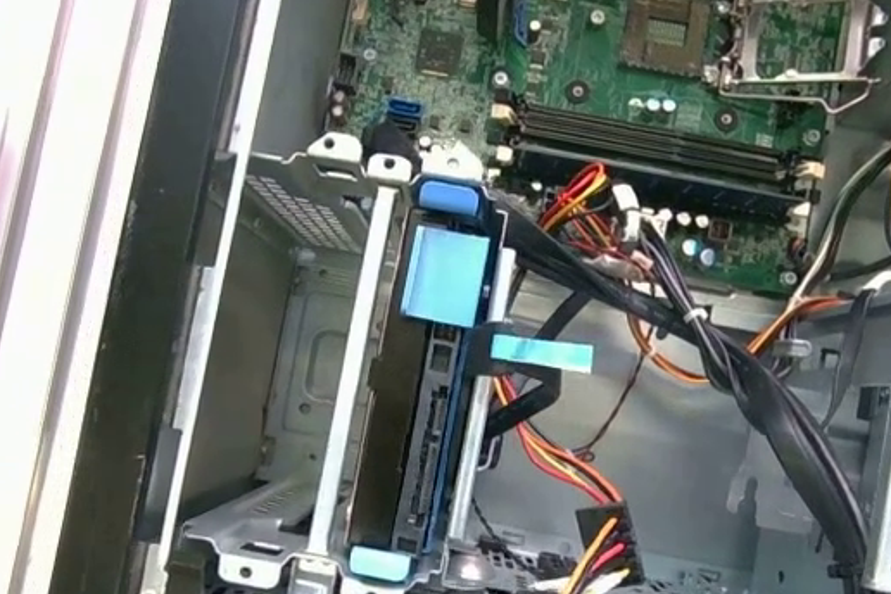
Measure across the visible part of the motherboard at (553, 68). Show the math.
Physical span ≈ 24.2 cm
Edge pixels: (347, 27), (826, 123)
Span in the image = √((826 - 347)² + (123 - 27)²) = 489 px
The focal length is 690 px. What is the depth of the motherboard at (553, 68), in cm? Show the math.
Depth = focal length × physical span / span in the image = 690 × 24.2 / 489 = 34.1 cm
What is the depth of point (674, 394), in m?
0.349
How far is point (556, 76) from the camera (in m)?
0.339
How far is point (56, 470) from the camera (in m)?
0.353
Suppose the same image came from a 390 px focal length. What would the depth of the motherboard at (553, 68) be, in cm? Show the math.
Depth = focal length × physical span / span in the image = 390 × 24.2 / 489 = 19.3 cm
